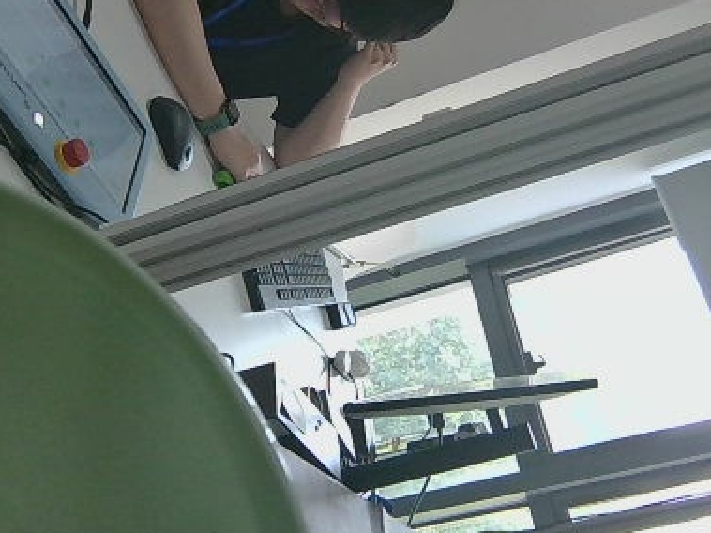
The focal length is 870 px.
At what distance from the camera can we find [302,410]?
1.23 m

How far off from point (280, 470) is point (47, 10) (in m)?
0.84

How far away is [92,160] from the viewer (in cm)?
92.2

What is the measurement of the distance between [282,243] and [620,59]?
8.90 inches

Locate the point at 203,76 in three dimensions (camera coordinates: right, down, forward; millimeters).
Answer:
(-228, -287, 1282)

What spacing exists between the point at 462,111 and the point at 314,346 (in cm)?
112.9

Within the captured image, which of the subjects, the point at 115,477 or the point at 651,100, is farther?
the point at 651,100

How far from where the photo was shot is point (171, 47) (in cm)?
124.6

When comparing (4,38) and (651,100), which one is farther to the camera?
(4,38)

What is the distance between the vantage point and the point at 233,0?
55.44 inches

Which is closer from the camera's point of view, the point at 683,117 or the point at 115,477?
the point at 115,477

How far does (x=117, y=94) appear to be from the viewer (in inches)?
40.21

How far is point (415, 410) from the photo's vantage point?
47.38 inches

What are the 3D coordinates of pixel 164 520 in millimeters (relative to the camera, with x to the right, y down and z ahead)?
(-45, 60, 208)

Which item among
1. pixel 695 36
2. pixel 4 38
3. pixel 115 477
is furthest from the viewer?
pixel 4 38

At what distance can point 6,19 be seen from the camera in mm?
825

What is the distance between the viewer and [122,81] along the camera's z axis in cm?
111.6

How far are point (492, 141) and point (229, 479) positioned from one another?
339mm

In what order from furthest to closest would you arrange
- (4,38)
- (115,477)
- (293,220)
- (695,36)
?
(4,38), (293,220), (695,36), (115,477)

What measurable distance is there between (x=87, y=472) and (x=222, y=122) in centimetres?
116.4

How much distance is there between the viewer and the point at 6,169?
0.81m

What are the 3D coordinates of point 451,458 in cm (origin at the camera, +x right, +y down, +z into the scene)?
(14.6, 29.7, 140.1)

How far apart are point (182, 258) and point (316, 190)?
104 millimetres
